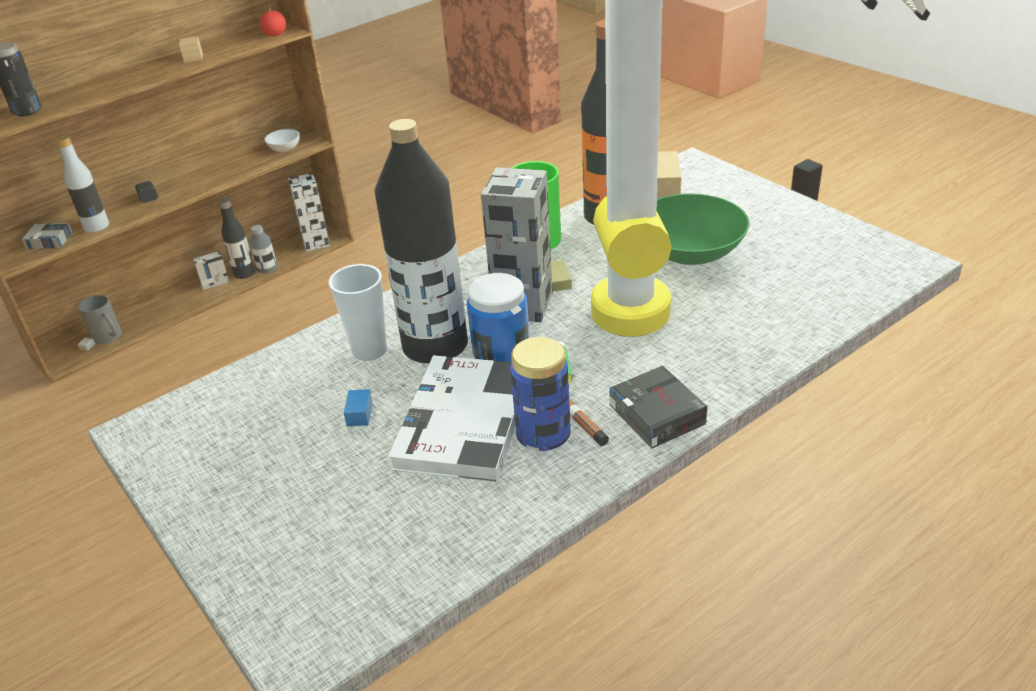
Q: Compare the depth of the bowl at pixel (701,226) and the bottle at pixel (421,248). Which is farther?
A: The bowl
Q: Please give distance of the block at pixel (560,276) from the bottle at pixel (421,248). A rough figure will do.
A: 0.3 meters
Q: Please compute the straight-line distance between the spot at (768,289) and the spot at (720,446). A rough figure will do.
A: 0.8 meters
